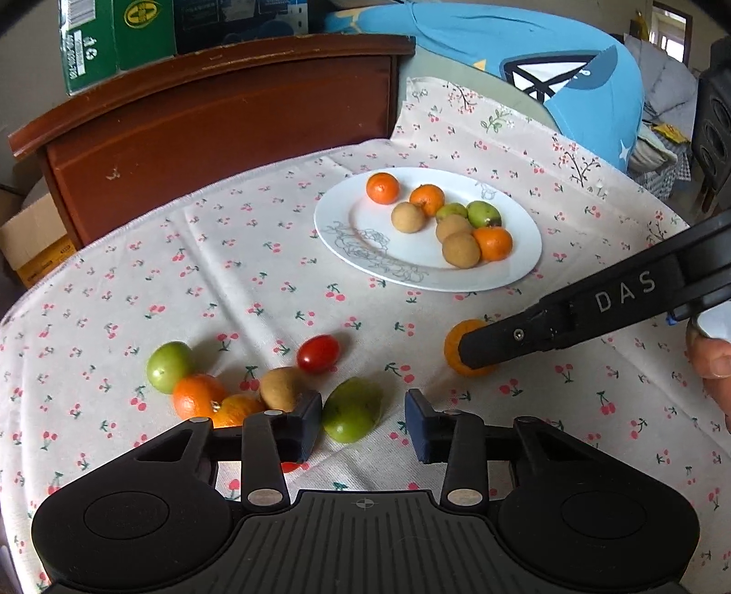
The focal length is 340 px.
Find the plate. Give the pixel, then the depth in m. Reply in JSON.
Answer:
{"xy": [347, 228], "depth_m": 0.280}

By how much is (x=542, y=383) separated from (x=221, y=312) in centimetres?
21.8

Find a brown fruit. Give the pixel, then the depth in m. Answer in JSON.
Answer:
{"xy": [280, 387], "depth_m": 0.162}

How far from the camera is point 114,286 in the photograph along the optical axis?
0.241 meters

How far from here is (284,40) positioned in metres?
0.262

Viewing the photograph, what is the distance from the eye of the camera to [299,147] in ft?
1.260

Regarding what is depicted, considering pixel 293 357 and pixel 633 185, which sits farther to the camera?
pixel 633 185

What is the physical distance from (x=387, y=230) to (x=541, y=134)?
0.210m

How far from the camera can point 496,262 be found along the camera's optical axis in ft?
0.832

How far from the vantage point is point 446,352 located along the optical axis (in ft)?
0.631

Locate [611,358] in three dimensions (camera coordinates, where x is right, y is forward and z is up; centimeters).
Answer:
(17.4, 19.6, -3.1)

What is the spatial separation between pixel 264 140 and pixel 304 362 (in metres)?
0.293

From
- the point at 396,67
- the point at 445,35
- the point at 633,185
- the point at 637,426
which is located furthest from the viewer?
the point at 396,67

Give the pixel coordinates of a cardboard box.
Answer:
(32, 237)

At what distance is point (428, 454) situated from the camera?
0.099 meters

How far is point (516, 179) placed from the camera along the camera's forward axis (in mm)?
353

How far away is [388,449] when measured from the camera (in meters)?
0.162

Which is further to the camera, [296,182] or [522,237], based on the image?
[296,182]

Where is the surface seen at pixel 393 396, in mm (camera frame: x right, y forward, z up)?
(14, 183, -44)

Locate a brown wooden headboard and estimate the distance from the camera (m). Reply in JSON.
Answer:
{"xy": [219, 124], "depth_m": 0.299}

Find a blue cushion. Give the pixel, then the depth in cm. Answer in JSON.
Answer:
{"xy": [548, 69], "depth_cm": 24.8}

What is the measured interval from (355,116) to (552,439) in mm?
445

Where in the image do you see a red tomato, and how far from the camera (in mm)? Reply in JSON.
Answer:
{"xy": [318, 352], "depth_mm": 187}
